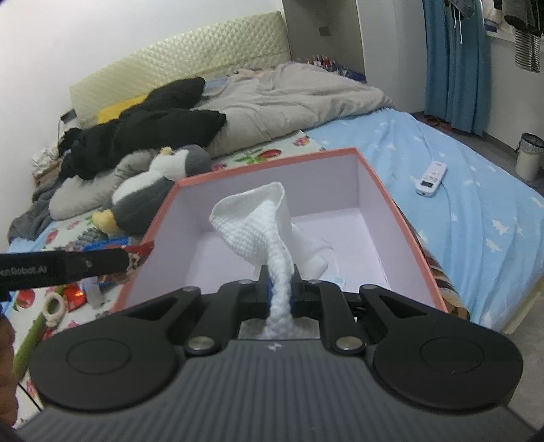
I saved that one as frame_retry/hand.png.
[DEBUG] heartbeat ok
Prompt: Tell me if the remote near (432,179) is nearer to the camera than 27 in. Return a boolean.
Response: true

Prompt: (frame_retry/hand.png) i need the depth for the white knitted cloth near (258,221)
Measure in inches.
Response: 5.9 in

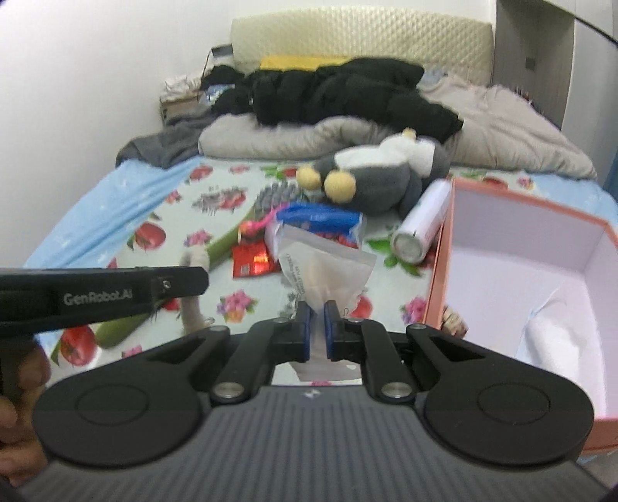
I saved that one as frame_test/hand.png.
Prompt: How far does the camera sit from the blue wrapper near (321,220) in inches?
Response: 17.3 in

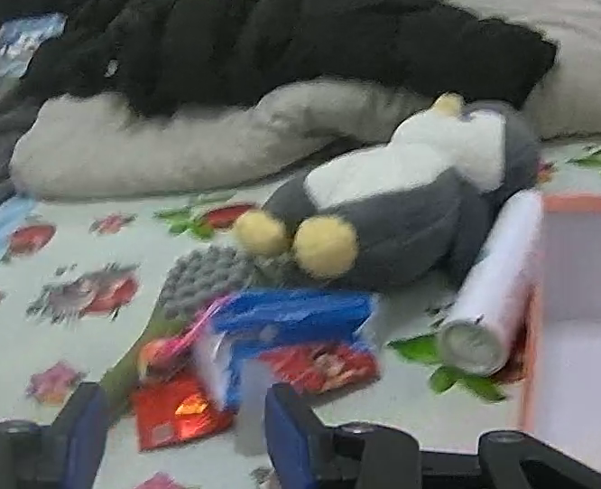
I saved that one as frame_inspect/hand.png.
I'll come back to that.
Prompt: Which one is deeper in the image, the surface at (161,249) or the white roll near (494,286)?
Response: the surface at (161,249)

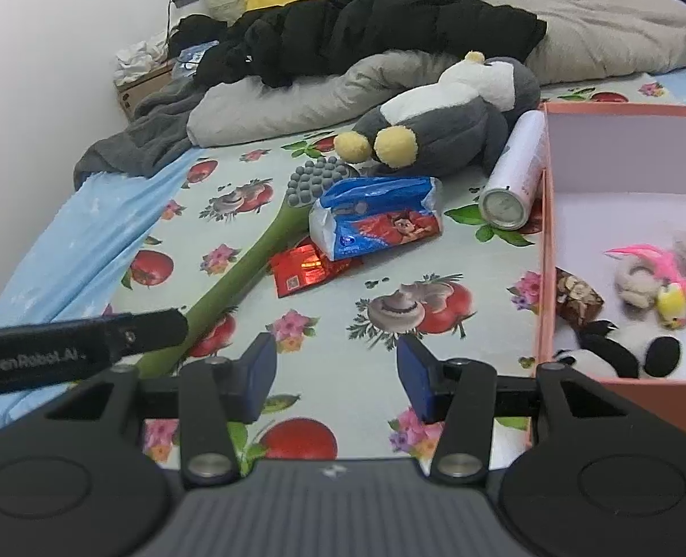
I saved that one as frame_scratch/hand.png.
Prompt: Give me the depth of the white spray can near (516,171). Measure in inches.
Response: 17.1 in

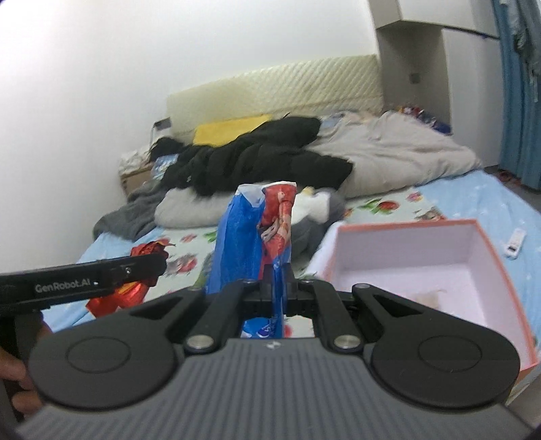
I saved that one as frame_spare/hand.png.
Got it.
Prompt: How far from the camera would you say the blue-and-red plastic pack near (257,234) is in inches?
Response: 6.9 in

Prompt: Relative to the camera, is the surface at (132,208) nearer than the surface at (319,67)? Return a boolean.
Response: true

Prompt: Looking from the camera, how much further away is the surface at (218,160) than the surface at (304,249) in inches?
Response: 11.3 in

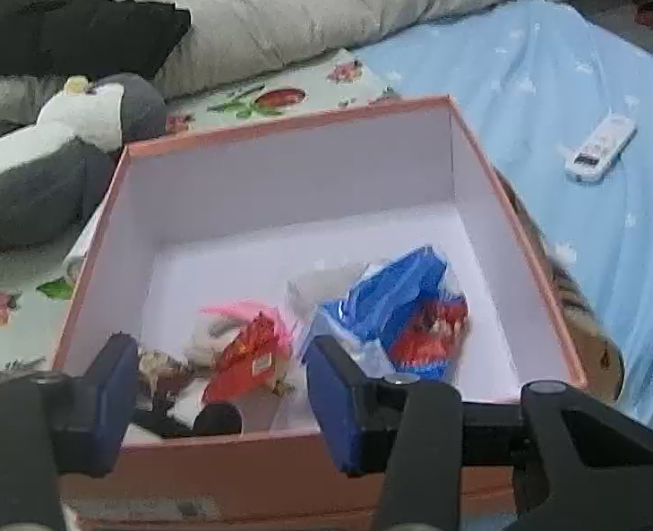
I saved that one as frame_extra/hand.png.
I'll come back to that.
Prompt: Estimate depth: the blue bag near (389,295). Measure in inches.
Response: 17.9 in

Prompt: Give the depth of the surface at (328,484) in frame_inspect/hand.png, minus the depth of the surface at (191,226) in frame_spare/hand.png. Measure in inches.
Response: -29.5 in

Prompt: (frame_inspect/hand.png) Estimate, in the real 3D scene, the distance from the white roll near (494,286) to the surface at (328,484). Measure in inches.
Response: 17.7 in

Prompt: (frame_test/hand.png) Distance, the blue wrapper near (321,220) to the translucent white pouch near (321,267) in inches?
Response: 11.8 in

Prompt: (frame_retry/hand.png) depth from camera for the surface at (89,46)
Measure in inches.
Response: 49.8 in

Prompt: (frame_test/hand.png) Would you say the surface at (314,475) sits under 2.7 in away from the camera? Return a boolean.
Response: true

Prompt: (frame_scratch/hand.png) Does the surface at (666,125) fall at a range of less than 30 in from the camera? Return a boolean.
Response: true

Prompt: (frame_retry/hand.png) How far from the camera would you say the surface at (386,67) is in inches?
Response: 64.4 in

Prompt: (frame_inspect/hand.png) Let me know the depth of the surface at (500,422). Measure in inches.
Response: 18.6 in

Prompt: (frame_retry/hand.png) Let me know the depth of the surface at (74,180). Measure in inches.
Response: 28.8 in

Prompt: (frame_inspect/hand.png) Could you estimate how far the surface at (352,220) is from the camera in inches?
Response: 21.2 in

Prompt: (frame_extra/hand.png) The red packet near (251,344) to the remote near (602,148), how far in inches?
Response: 17.6 in

